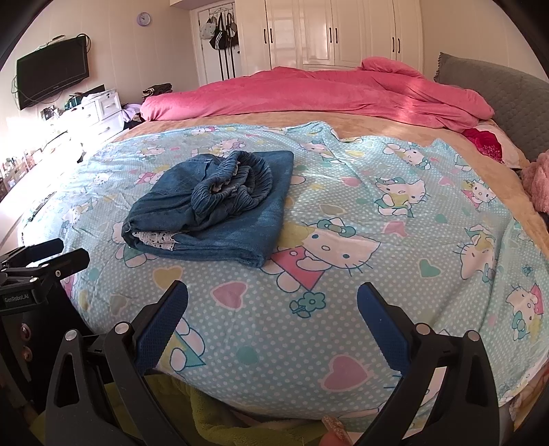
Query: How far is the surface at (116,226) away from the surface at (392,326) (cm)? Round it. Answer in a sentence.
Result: The surface at (116,226) and the surface at (392,326) are 36 cm apart.
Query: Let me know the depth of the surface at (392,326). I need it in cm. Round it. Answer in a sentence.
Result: The photo places the surface at (392,326) at a depth of 7 cm.
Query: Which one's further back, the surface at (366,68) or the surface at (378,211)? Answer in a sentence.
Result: Ranking the surface at (366,68) and the surface at (378,211) by depth, the farther comes out as the surface at (366,68).
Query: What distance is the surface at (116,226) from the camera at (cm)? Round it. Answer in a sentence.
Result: Relative to the camera, the surface at (116,226) sits at a depth of 27 cm.
